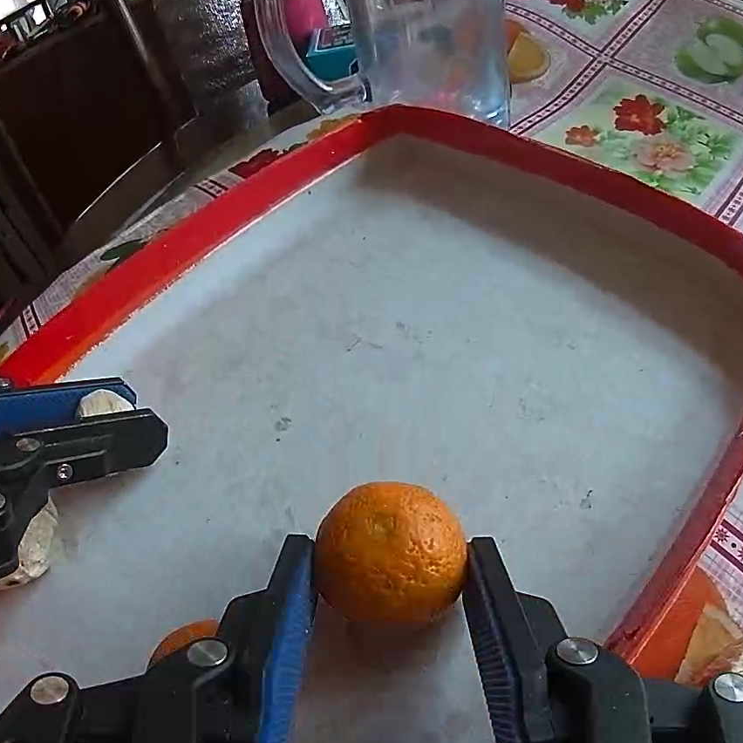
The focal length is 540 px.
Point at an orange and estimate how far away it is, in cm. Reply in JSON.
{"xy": [391, 553], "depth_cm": 10.6}
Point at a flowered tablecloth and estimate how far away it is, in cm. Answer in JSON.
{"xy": [719, 101], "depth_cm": 23.7}
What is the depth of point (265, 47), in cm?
20.5
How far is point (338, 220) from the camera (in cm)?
22.3
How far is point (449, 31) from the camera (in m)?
0.204
